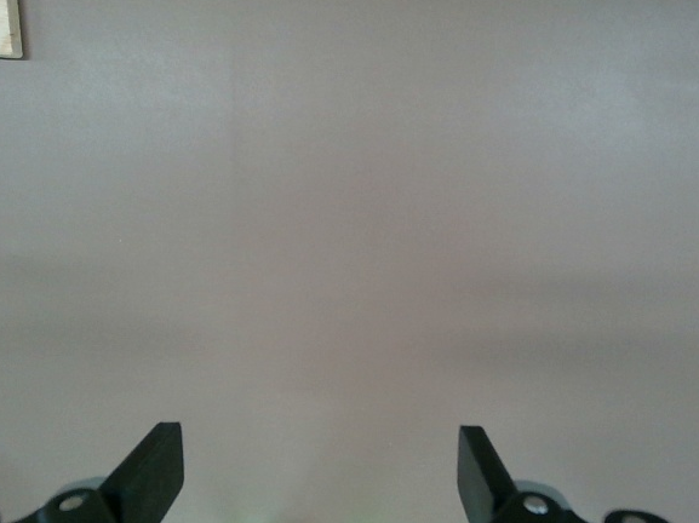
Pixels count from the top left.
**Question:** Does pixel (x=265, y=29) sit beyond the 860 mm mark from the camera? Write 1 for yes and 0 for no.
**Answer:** 0

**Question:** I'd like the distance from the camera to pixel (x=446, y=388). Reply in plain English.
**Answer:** About 601 mm from the camera.

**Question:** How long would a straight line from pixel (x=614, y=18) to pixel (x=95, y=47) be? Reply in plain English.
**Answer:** It's about 577 mm.

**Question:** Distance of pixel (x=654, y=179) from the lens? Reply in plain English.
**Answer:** Approximately 540 mm.

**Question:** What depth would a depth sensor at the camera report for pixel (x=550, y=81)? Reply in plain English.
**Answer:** Roughly 521 mm.

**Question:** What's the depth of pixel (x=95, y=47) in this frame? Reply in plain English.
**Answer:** Roughly 528 mm from the viewpoint.

